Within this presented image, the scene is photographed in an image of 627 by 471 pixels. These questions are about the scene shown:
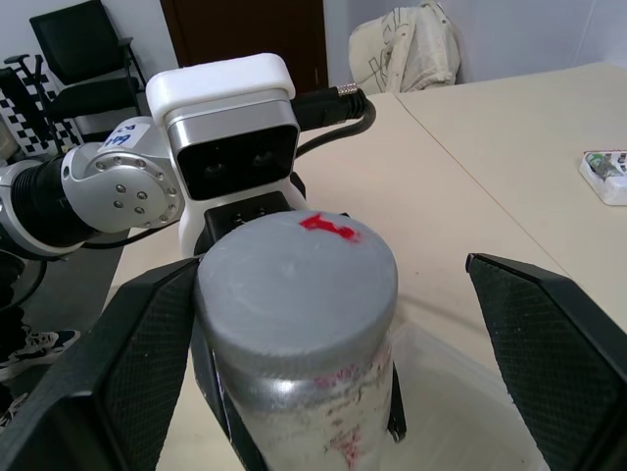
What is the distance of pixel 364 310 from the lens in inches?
3.12

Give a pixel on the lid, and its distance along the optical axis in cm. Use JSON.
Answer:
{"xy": [293, 276], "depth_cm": 8.7}

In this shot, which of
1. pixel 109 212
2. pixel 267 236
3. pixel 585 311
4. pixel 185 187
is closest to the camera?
pixel 585 311

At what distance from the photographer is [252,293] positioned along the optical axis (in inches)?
3.32

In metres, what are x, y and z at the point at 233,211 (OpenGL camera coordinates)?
(-0.029, 0.009, -0.154)

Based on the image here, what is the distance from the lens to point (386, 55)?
129.2cm

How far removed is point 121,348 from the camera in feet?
0.193

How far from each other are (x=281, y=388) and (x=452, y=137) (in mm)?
517

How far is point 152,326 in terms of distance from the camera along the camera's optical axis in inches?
2.68

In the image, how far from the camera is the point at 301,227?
101 mm

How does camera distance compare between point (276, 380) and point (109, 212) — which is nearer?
point (276, 380)

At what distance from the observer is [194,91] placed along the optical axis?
0.382 feet

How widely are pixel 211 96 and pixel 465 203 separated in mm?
354

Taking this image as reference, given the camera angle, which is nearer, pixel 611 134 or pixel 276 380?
pixel 276 380

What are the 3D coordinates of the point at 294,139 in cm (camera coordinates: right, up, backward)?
(-0.4, 3.3, -13.5)

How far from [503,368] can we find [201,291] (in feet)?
0.230

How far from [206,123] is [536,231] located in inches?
13.99

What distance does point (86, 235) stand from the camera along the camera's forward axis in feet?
0.843
